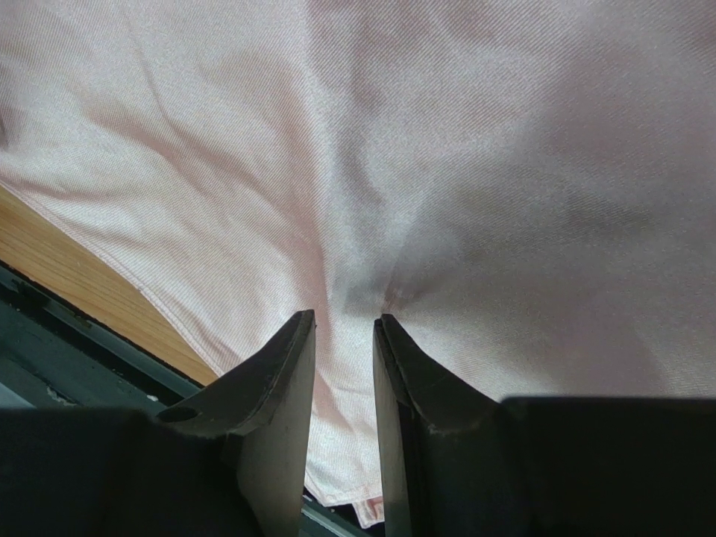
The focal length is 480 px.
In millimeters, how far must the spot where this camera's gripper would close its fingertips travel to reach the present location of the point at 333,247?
23

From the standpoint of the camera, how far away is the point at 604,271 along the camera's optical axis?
0.122 metres

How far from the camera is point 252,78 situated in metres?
0.134

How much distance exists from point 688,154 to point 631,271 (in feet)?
0.099

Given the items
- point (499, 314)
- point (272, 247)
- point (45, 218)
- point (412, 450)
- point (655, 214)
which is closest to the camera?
point (412, 450)

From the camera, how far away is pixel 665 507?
30 mm

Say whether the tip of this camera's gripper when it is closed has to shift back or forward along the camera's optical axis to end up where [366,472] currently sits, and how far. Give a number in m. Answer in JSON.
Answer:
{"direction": "forward", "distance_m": 0.059}

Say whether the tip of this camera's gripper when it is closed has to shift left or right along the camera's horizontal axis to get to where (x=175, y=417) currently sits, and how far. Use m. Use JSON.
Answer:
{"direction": "left", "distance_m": 0.022}

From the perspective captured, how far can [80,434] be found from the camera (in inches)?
1.27

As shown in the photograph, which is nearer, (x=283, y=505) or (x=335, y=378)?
(x=283, y=505)

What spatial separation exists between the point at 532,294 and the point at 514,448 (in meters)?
0.107

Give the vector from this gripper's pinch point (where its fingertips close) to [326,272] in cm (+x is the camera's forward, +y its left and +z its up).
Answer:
(0.9, 0.5, 1.5)

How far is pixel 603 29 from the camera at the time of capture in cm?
9.6

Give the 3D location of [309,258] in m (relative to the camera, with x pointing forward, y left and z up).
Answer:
(0.160, 0.016, 0.003)

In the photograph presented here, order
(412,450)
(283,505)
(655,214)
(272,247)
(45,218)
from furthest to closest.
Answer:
(45,218)
(272,247)
(655,214)
(283,505)
(412,450)

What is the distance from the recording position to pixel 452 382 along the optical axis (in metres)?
0.090

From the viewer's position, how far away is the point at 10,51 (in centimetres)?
16.5

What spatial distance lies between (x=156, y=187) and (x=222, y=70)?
5.9 centimetres

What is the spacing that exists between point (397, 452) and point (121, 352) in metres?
0.247

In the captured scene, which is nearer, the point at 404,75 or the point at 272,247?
the point at 404,75

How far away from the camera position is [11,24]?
16.0 centimetres

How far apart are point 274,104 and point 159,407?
21.4 cm

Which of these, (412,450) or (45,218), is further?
(45,218)

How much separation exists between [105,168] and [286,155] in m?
0.084

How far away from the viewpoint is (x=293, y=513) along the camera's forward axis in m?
0.095

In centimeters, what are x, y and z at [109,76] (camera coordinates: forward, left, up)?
(15.5, 8.2, 6.4)

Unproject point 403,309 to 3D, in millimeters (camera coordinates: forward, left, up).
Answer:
(155, -15, -13)
